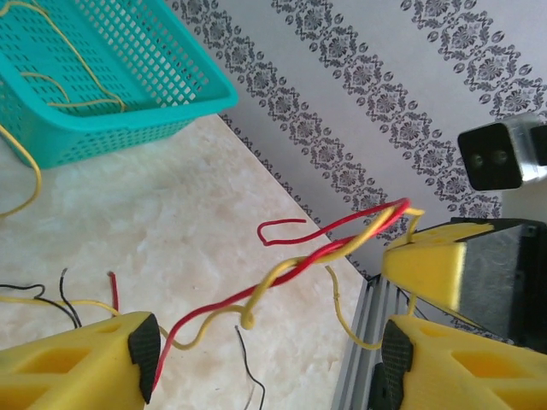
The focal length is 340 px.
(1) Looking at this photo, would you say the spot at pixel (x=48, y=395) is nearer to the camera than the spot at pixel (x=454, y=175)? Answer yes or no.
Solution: Yes.
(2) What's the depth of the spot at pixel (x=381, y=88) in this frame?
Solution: ~538 mm.
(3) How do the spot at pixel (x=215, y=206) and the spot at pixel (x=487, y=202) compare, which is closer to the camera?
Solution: The spot at pixel (x=215, y=206).
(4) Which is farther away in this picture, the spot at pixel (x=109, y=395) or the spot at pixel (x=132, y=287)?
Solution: The spot at pixel (x=132, y=287).
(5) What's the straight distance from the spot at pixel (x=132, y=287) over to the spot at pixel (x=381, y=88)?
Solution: ~466 mm.
